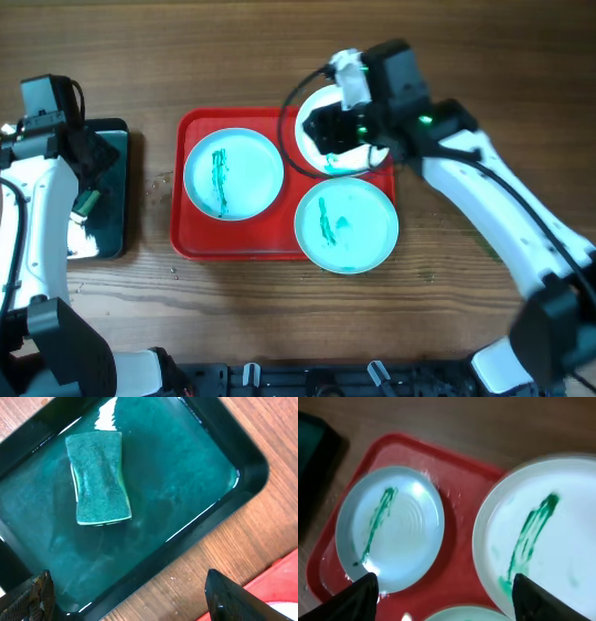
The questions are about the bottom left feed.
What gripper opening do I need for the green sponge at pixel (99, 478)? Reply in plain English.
1.9 inches
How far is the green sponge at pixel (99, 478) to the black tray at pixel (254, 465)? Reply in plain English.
I'd say 6.2 inches.
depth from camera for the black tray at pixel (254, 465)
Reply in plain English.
8.0 inches or so.
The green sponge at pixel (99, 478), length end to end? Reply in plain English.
It's about 3.6 inches long.
